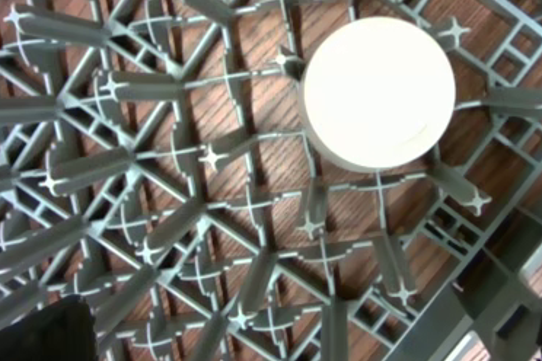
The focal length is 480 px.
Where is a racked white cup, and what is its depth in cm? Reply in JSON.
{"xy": [376, 92], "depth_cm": 17.4}
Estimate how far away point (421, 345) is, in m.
0.27
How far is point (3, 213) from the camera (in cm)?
30.1
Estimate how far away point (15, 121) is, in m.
0.25
